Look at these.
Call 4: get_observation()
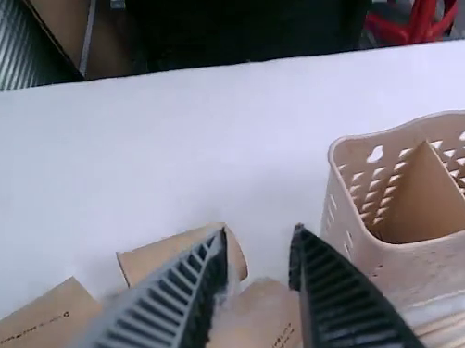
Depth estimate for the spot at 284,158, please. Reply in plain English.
Somewhere near 0.412 meters.
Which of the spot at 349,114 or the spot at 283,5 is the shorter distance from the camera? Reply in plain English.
Closer: the spot at 349,114
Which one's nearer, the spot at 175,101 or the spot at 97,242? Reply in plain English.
Closer: the spot at 97,242
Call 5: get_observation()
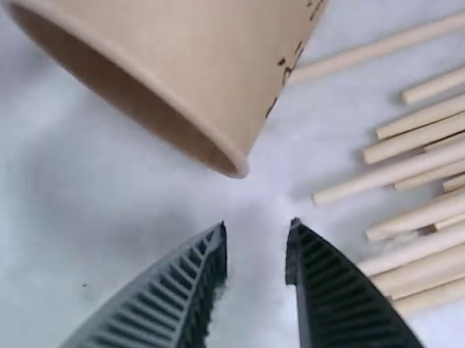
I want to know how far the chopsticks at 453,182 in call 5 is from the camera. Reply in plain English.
Somewhere near 0.126 meters.
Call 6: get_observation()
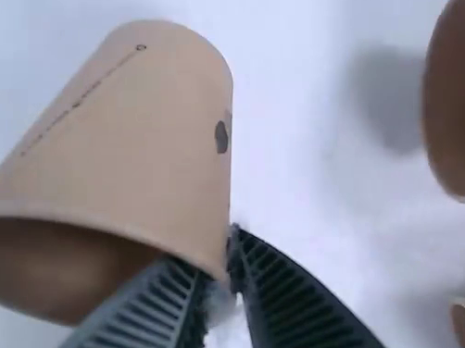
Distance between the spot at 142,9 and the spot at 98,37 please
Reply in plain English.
~0.023 meters
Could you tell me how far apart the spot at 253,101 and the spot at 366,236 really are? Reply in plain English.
They're about 0.076 meters apart.
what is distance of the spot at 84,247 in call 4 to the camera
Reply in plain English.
0.378 meters.
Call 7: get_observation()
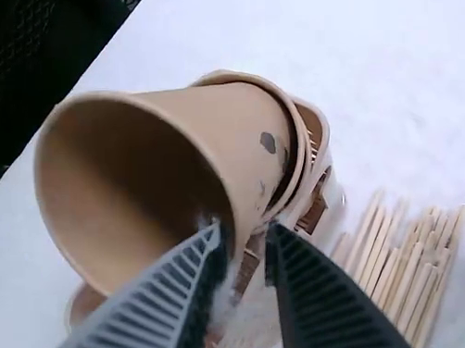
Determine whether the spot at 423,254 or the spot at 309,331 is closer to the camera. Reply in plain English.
The spot at 309,331 is nearer the lens.
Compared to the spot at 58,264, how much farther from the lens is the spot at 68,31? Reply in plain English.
My estimate is 0.241 meters.
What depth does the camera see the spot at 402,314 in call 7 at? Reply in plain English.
That's 0.272 meters.
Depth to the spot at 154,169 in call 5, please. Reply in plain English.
I'd say 0.141 meters.
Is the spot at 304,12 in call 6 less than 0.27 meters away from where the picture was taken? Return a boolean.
true
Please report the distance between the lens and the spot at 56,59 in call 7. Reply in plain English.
0.614 meters or so.
